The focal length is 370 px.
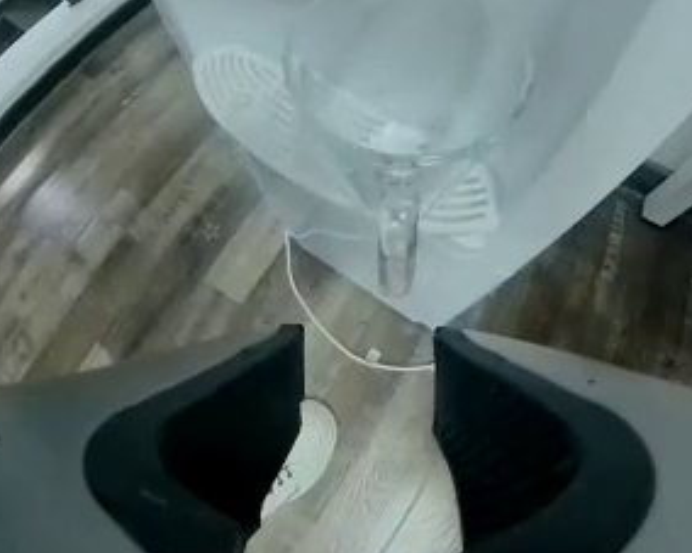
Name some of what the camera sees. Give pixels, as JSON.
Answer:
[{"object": "white cable", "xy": [354, 349]}, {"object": "clear stemmed glass cup", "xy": [403, 98]}]

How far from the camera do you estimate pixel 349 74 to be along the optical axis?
16.7 cm

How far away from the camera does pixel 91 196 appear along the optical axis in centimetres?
70.6

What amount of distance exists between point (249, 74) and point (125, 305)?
58.7 cm

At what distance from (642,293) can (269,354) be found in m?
0.764

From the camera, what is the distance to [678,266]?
1.980 ft

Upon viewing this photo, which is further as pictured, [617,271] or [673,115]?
[617,271]

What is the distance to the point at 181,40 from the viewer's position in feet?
0.691

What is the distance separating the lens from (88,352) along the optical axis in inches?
24.97

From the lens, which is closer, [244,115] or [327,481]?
[244,115]

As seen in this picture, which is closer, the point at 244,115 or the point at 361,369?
the point at 244,115

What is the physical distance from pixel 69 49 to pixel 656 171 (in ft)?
5.023

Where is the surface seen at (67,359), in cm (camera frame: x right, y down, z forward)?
(-51.8, 18.6, 63.3)

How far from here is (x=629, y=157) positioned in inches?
3.68

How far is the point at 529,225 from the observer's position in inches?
6.56

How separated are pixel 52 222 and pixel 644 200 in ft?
4.160

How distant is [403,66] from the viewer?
5.62 inches

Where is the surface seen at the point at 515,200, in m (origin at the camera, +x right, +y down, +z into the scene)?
(0.080, -0.032, 0.161)
